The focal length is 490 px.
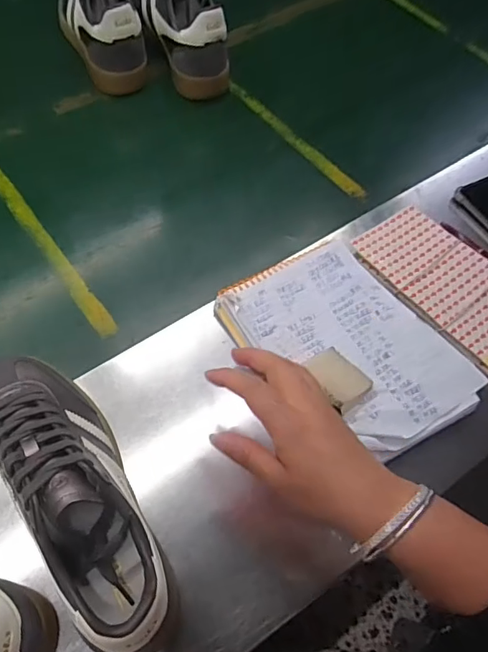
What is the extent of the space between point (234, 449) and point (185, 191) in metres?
0.390

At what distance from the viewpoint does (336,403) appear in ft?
1.406

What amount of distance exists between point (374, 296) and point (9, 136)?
1.608 feet

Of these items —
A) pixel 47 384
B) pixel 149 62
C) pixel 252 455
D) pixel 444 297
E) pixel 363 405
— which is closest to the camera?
pixel 252 455

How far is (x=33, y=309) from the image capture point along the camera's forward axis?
0.495m

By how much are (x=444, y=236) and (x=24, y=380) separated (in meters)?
0.451

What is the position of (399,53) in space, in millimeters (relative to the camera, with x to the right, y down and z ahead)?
(220, -393, 836)

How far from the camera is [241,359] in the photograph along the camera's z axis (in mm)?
366

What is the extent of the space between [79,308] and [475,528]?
0.395m

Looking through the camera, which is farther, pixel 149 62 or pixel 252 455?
pixel 149 62

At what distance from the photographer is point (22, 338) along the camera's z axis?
476 mm

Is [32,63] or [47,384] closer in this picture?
[47,384]

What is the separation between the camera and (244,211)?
59.6 centimetres

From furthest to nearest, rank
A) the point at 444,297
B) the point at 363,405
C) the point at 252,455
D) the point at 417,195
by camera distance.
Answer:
the point at 417,195, the point at 444,297, the point at 363,405, the point at 252,455

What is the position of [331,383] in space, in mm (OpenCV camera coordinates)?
(75, 54, 448)

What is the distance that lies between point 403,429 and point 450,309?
146 mm

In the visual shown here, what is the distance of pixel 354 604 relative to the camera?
44.7cm

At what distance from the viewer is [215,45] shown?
0.669 m

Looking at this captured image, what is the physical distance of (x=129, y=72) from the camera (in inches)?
26.70

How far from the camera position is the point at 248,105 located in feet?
2.338

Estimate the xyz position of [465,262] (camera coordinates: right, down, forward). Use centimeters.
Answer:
(21.9, -5.7, 55.2)

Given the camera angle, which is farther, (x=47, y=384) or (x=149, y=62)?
(x=149, y=62)

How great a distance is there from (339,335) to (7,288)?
34.7 centimetres
